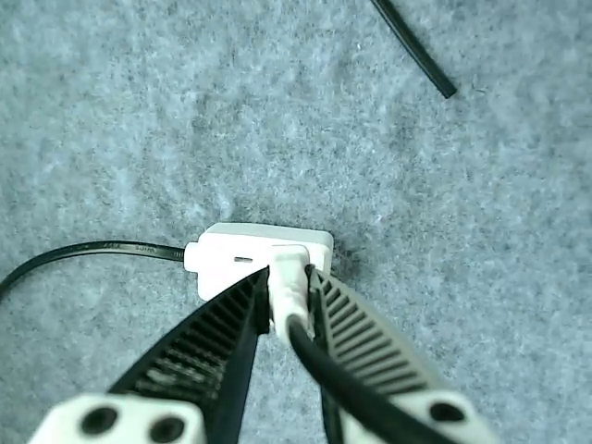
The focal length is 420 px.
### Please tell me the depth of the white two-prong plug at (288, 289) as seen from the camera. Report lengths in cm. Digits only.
12.0

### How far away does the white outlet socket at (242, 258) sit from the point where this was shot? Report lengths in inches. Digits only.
6.1

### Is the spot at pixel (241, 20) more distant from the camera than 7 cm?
yes

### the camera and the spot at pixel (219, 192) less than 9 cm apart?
no

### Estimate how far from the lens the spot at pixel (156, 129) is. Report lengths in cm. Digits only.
15.8

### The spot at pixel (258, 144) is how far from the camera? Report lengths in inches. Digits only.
6.0

